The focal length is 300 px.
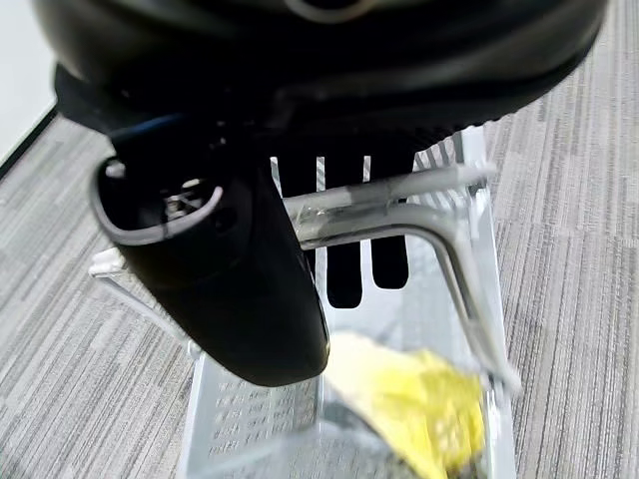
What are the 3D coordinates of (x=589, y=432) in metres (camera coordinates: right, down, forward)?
(0.412, 0.278, 0.454)

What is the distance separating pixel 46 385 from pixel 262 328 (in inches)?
44.08

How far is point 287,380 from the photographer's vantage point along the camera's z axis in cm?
8.9

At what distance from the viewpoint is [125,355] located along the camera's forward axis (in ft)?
2.606

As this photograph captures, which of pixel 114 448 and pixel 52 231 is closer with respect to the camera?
pixel 114 448

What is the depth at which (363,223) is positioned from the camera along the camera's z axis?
0.092m

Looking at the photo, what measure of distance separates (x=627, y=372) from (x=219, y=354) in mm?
672

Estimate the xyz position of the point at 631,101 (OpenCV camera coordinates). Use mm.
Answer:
(727, -346, 687)

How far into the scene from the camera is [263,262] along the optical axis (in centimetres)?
6.1

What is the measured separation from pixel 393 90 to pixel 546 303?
0.659m

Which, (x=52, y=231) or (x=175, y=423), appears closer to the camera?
(x=175, y=423)

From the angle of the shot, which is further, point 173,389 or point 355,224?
point 173,389

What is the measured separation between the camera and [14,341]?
0.961 meters

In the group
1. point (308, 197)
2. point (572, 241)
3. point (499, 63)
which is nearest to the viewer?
point (499, 63)

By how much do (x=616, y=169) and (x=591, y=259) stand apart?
0.750 ft

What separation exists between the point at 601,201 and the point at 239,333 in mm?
809

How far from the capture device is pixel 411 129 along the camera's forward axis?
61mm

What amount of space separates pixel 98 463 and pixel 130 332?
298 millimetres

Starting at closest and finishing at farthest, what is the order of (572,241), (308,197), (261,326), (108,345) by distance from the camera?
(261,326) → (308,197) → (572,241) → (108,345)

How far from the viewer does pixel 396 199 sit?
9.1cm

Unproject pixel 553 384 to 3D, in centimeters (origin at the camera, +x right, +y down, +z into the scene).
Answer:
(38.5, 22.2, 49.5)

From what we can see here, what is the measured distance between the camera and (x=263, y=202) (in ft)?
0.197

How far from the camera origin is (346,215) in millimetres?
92
